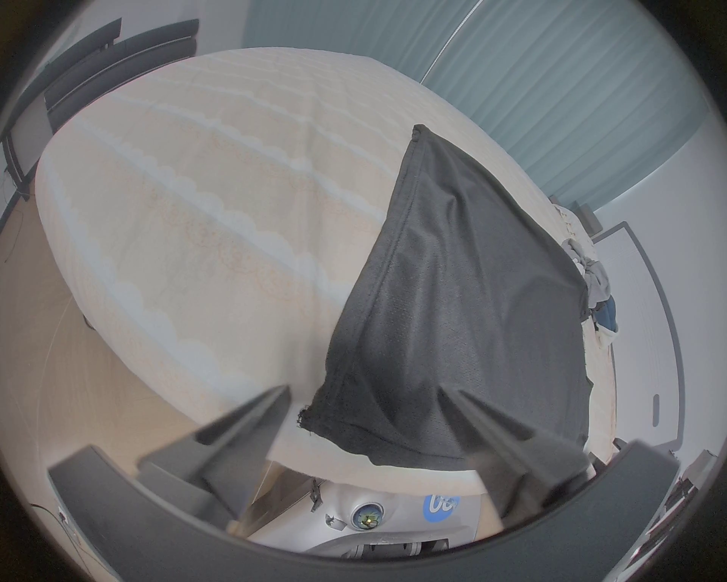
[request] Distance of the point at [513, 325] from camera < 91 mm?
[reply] no
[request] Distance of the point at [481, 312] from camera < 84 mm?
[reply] no
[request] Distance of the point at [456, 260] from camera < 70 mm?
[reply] no
